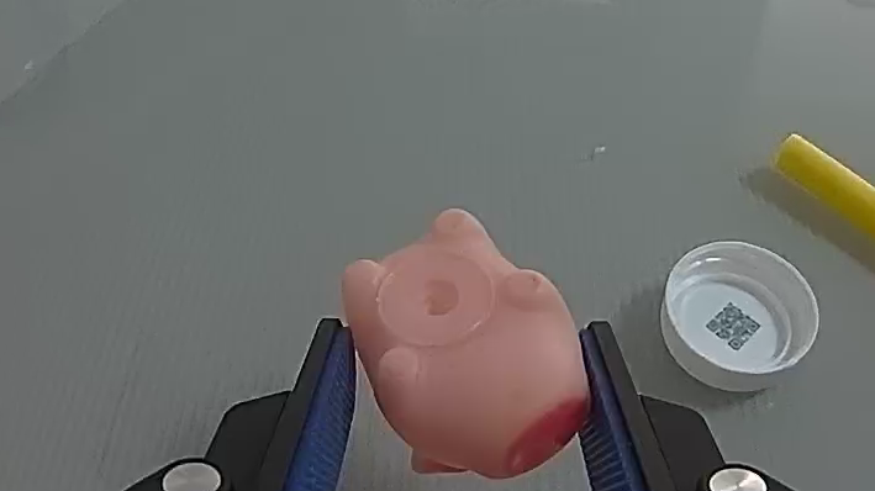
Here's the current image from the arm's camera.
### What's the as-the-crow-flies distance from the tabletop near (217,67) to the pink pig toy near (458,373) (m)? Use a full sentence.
Going straight from the tabletop near (217,67) to the pink pig toy near (458,373) covers 0.197m.

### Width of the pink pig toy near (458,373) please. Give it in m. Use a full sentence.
To grasp the pink pig toy near (458,373), the gripper must open about 0.032m.

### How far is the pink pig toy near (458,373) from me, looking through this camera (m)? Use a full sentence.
In camera coordinates, the pink pig toy near (458,373) has a depth of 0.102m.

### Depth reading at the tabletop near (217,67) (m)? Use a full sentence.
The tabletop near (217,67) appears at a camera distance of 0.266m.

